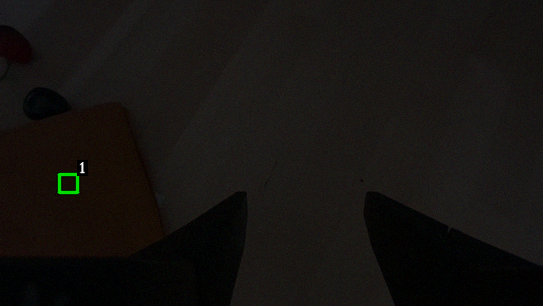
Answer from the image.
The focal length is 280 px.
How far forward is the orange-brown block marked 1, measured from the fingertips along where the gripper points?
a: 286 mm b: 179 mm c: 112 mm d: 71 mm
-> d
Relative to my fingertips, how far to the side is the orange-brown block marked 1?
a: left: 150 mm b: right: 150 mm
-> a
